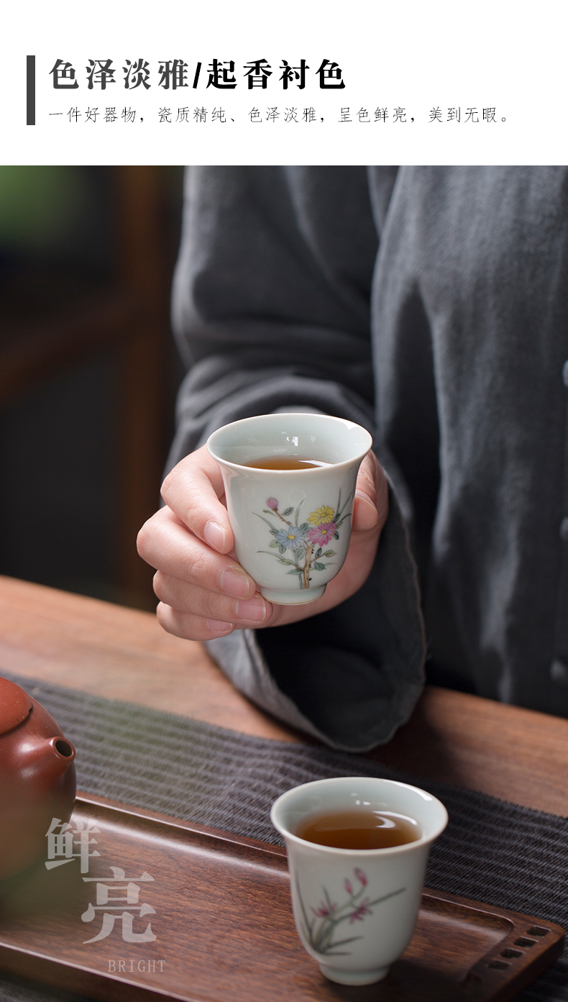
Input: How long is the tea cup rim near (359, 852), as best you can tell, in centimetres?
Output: 6.4 cm
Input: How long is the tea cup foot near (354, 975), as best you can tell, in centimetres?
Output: 2.4 cm
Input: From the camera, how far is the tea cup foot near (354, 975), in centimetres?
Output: 52.2 cm
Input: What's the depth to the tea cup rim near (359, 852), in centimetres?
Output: 48.9 cm
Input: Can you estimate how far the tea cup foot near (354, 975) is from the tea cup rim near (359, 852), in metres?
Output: 0.064 m
